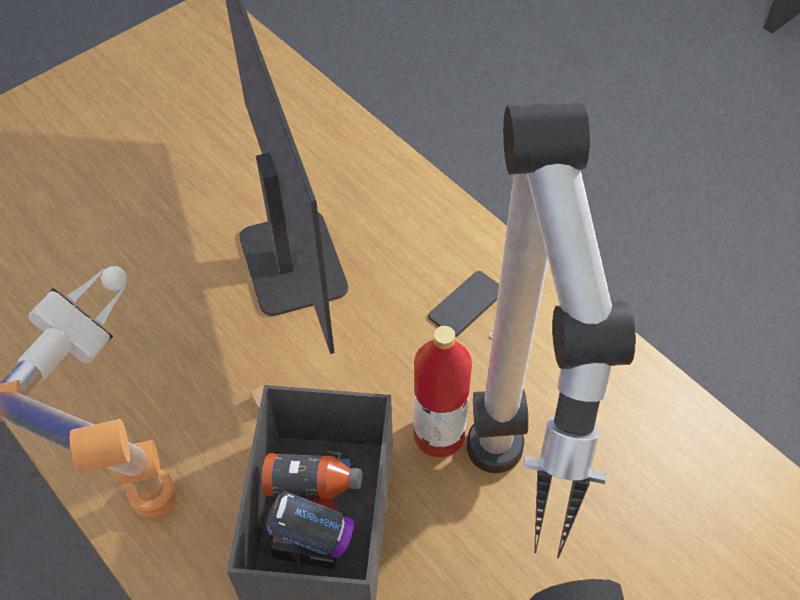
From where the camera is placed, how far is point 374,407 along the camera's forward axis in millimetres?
1538

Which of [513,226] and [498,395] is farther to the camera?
[498,395]

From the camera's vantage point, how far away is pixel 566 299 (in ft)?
3.510

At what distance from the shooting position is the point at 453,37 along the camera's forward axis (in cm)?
335.7

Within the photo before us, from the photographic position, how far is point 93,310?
1.814 meters

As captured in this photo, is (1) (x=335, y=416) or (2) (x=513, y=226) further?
(1) (x=335, y=416)

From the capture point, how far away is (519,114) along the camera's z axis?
1002 mm

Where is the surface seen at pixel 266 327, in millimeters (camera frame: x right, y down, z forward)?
(-245, 51, 1789)

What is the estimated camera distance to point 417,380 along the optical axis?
4.833ft

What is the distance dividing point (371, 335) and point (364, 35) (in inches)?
73.54

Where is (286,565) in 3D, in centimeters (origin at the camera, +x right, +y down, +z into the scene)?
(-17.8, 41.7, 152.9)

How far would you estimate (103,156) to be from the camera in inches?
80.26

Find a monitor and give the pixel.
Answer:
[283, 201]

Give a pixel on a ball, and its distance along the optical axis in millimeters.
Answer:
(114, 278), 1664 millimeters

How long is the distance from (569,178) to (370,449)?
2.504ft

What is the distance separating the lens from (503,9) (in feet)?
11.285

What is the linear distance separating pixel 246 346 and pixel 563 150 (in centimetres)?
91.7

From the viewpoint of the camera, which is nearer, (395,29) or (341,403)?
(341,403)

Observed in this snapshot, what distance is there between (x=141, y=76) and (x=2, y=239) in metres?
0.506
